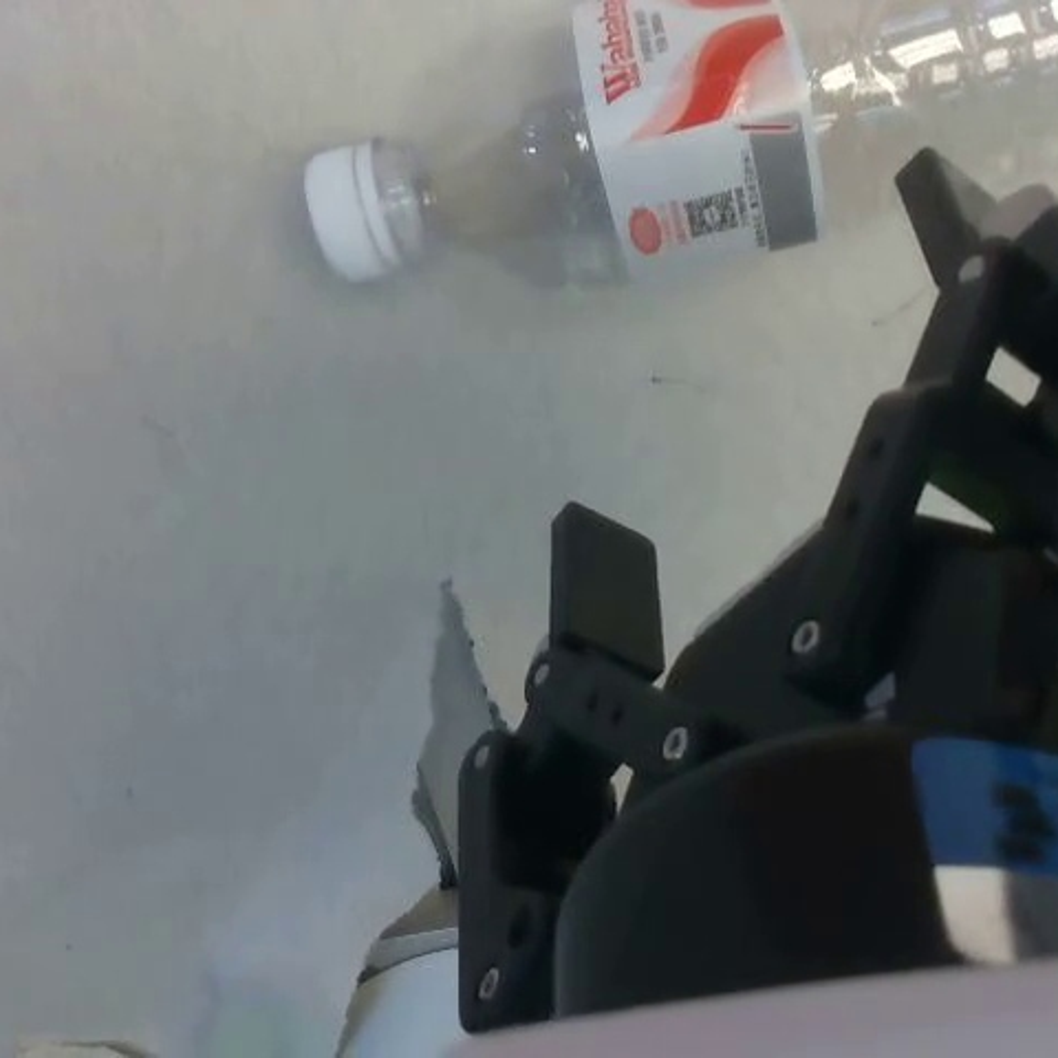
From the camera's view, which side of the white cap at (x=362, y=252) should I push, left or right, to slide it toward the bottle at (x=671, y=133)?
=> left
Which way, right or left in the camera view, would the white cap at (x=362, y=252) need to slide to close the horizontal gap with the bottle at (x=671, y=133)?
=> right
